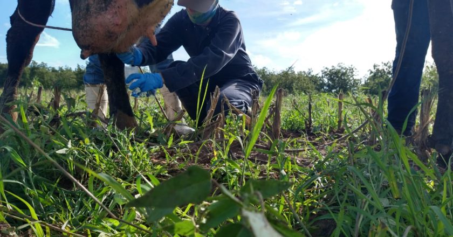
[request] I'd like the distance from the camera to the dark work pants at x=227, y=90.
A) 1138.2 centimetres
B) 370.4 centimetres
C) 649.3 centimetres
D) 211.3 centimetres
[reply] D
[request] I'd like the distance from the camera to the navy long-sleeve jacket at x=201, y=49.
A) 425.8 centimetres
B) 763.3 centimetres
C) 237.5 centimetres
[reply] C
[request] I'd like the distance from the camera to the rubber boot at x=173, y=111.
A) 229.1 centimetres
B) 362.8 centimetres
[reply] A
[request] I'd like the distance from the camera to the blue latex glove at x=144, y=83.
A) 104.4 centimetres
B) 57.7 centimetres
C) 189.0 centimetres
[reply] C
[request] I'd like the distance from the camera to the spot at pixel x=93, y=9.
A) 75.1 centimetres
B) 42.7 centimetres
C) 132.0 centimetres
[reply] C
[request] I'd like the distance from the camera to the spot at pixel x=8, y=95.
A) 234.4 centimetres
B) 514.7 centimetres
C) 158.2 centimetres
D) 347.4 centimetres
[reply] C
